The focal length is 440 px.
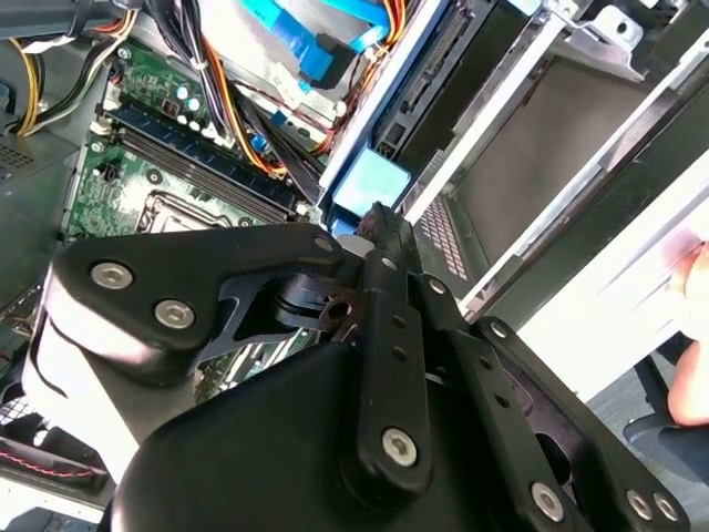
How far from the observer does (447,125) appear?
0.551ft

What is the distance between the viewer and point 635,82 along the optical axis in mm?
182

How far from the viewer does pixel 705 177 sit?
0.332m

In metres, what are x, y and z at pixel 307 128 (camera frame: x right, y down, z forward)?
(-0.028, -0.082, 0.266)

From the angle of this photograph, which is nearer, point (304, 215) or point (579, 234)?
point (579, 234)

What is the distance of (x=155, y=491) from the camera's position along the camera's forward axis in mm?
52

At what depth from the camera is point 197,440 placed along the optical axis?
0.060 meters

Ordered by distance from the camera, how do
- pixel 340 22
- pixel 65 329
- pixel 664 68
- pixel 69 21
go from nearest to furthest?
pixel 65 329, pixel 664 68, pixel 69 21, pixel 340 22

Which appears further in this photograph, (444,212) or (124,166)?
(124,166)

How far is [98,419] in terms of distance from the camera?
0.070 m

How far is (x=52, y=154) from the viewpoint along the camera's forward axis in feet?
1.009

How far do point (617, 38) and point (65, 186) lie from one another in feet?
1.209

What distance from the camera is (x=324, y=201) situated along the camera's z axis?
194 mm

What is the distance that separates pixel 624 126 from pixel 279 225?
0.125 metres

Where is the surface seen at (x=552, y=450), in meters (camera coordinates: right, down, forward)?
(0.047, 0.044, 0.102)

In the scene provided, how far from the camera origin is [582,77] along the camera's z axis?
23.1cm

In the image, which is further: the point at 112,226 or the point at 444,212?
the point at 112,226

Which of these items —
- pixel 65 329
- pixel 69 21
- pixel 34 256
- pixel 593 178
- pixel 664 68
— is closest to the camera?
pixel 65 329

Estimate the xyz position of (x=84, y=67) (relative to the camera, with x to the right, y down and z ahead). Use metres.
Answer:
(-0.178, -0.130, 0.288)

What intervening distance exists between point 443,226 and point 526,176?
0.188 feet

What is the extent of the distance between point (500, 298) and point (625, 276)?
264 mm

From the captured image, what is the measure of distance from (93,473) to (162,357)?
0.292 meters
